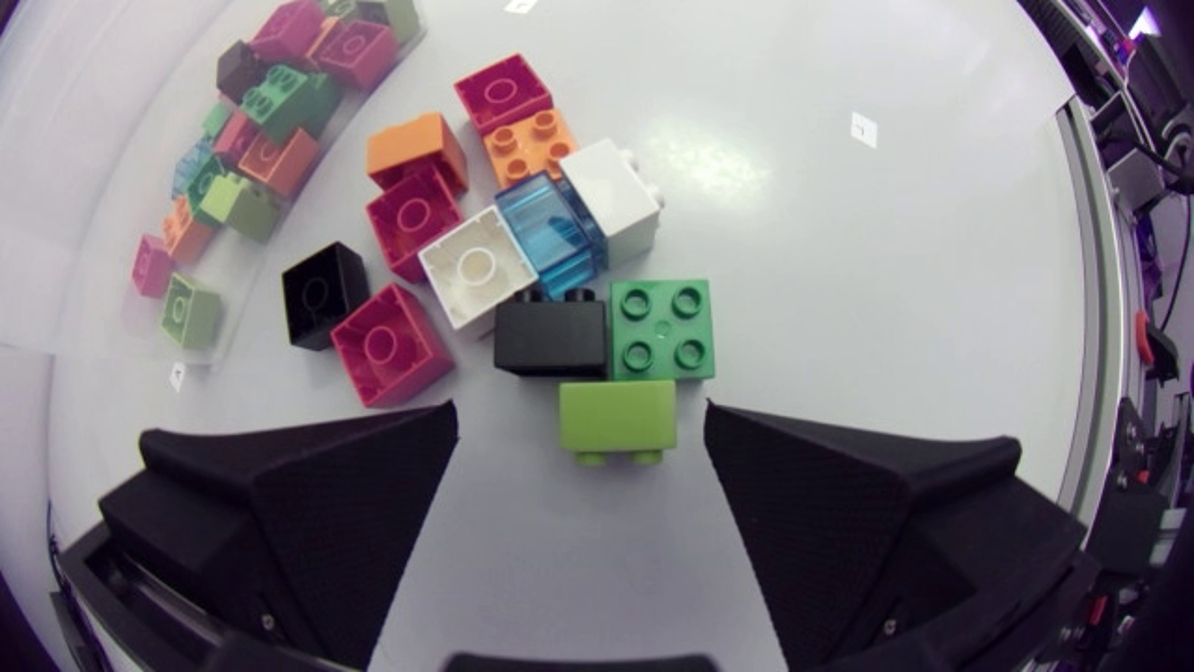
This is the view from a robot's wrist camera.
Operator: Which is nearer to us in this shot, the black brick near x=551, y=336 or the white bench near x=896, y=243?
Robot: The black brick, it seems.
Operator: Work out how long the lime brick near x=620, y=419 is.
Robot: Approximately 3.1 cm.
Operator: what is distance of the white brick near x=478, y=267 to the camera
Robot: Estimated at 13.6 cm.
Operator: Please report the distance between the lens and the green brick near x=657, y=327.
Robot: Roughly 12.7 cm.
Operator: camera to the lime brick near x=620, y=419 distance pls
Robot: 11.1 cm or so.
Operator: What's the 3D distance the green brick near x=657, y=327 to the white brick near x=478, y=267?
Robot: ~6.1 cm
